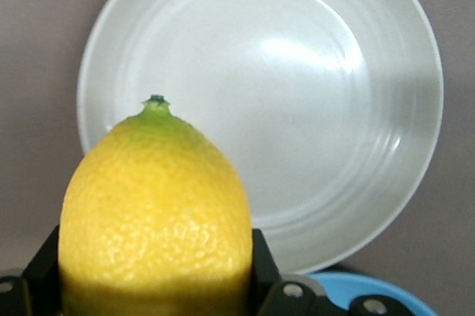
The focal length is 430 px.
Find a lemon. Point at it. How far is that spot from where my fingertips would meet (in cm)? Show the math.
Where the fingertips would meet: pixel (158, 259), depth ≈ 16.4 cm
Lemon: pixel (155, 244), depth ≈ 11.2 cm
Forward = object depth - fingertip depth = 11.2 - 16.4 = -5.2 cm
Right of the fingertips ≈ 0.3 cm
Down from the fingertips ≈ -2.4 cm
Straight-line distance = sqrt(forward^2 + right^2 + down^2) = sqrt((-5.2)^2 + 0.3^2 + (-2.4)^2) = 5.7 cm
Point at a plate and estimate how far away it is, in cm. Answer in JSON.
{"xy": [281, 37], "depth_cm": 24.7}
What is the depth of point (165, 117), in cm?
14.1
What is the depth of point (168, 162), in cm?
12.4
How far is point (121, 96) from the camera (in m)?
0.245
